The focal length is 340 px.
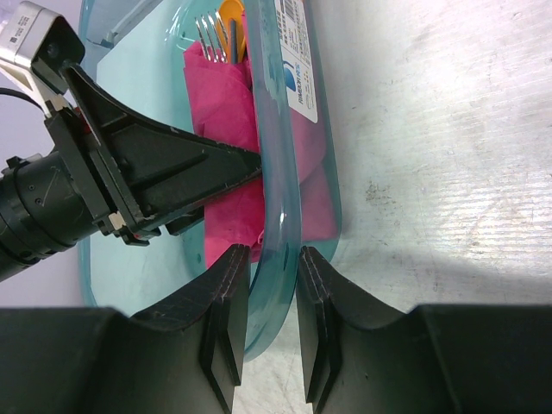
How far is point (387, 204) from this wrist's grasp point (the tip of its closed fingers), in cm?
8.1

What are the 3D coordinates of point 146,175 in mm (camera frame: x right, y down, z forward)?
(-72, -17, 191)

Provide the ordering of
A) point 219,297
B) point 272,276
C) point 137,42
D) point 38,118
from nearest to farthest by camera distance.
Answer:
1. point 219,297
2. point 272,276
3. point 137,42
4. point 38,118

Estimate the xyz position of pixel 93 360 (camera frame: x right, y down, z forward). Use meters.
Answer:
(-0.016, 0.014, 0.030)

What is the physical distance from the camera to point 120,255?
0.44m

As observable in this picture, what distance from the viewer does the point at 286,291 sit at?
144 millimetres

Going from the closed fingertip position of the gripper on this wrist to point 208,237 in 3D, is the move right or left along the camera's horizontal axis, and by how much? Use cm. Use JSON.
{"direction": "left", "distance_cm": 4.1}

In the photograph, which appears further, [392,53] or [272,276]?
[392,53]

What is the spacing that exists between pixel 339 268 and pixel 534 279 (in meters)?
0.10

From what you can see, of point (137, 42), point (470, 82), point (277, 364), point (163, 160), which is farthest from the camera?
point (137, 42)

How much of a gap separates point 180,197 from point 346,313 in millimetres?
145

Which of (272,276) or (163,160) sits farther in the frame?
(163,160)

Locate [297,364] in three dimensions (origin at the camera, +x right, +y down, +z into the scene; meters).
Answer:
(0.015, 0.107, 0.228)

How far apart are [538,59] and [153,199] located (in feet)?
0.66

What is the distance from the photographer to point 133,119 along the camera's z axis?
194 mm

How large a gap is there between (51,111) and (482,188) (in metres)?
0.23

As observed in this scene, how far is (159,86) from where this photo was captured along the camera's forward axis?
394 millimetres

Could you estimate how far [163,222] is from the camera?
0.20 metres

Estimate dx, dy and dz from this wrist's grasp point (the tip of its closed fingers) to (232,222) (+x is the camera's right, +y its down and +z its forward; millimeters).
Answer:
(-24, -7, 74)

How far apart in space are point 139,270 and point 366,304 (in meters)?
0.37

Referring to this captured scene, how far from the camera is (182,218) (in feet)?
0.82

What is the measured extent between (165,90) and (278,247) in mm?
314

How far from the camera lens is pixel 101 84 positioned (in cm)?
54.0

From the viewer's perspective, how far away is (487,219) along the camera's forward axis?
15.6cm

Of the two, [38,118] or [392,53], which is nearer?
[392,53]

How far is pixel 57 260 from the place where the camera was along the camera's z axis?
52.4cm

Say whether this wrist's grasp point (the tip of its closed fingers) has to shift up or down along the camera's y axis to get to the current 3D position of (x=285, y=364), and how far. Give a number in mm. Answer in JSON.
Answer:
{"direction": "down", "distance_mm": 91}
